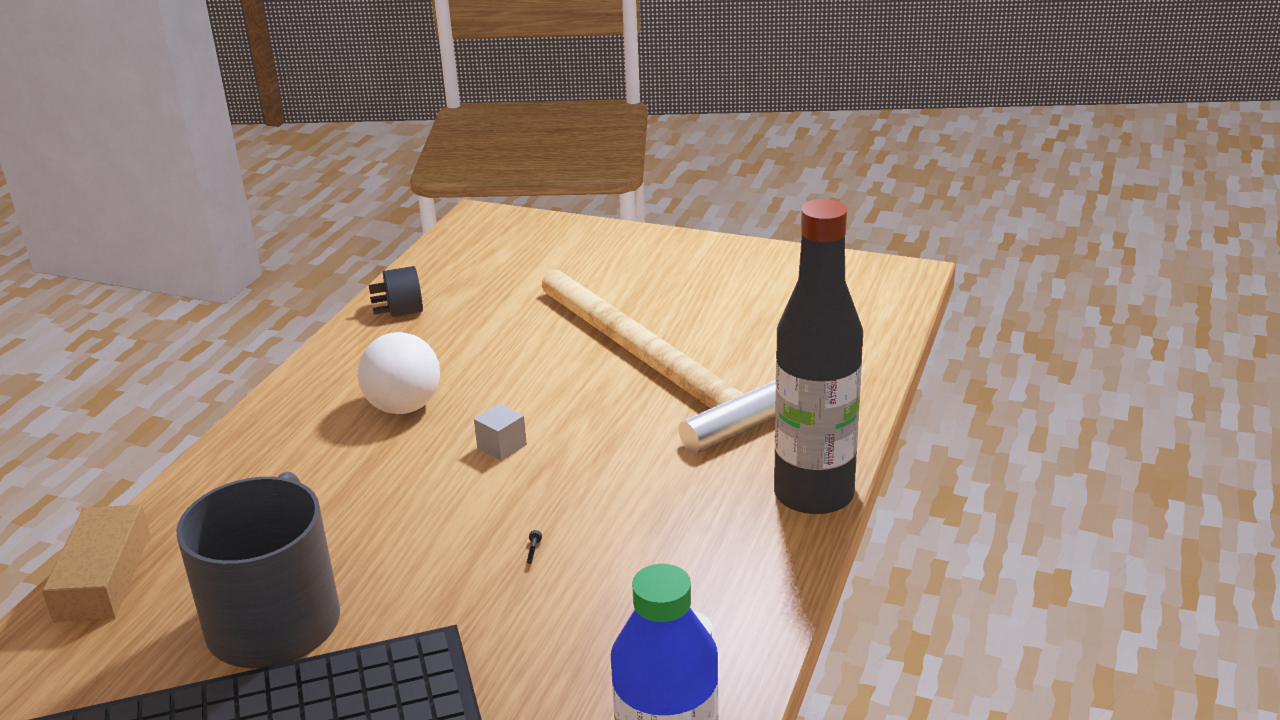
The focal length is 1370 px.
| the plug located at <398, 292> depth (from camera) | 4.1 feet |
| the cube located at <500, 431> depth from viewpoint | 3.5 feet |
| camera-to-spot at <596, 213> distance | 11.5 feet |
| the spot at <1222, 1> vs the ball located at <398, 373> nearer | the ball located at <398, 373> |
